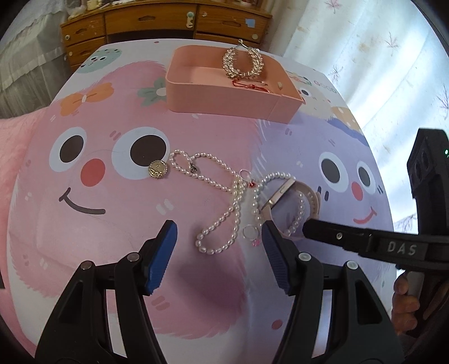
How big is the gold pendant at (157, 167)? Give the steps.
Real size ≈ 1.9 cm
Endpoints: (153, 177), (161, 160)
Size in pixels = √((161 - 153)² + (177 - 160)²) = 19 px
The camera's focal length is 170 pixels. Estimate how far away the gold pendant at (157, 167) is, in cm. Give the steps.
Depth = focal length × real size / size in pixels = 170 × 1.9 / 19 = 17.0 cm
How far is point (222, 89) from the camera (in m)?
0.18
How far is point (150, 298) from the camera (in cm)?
11.6
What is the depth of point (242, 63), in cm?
26.3
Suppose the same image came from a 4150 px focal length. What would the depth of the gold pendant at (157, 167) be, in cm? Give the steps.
Depth = focal length × real size / size in pixels = 4150 × 1.9 / 19 = 415.0 cm
